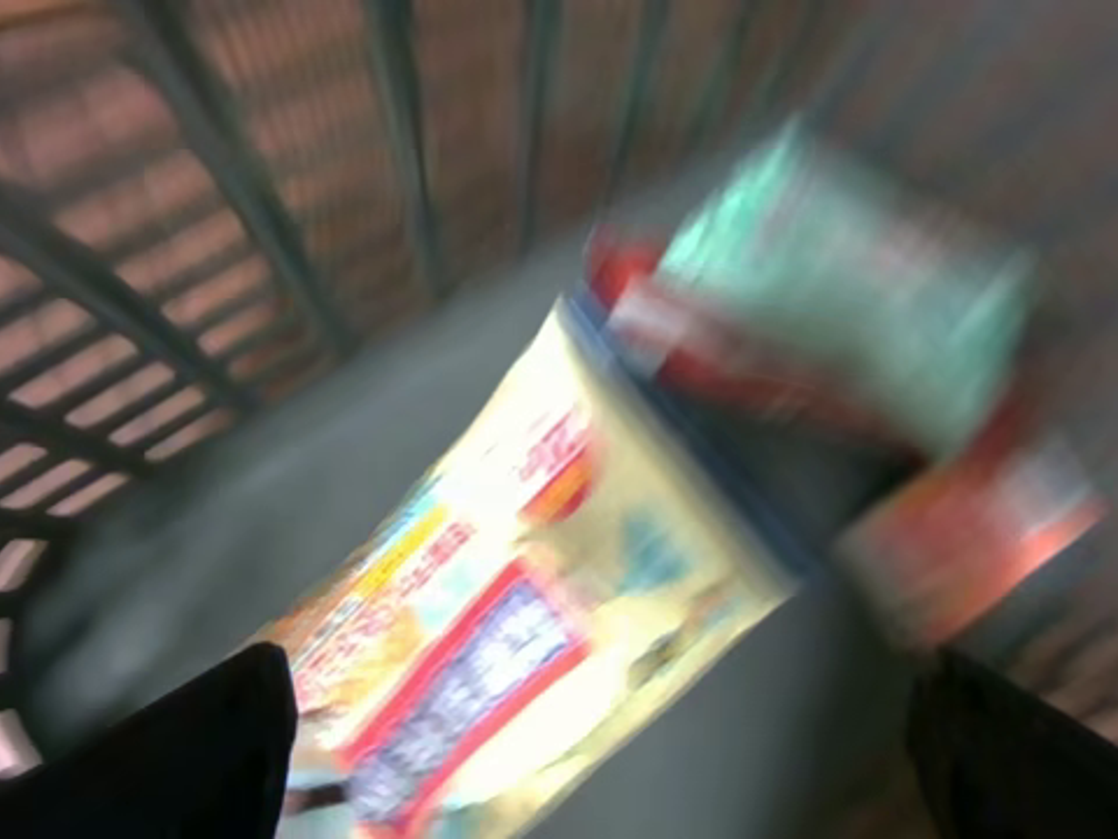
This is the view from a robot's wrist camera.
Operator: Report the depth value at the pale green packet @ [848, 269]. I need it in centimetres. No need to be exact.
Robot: 28 cm
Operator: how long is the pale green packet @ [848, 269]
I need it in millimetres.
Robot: 129 mm
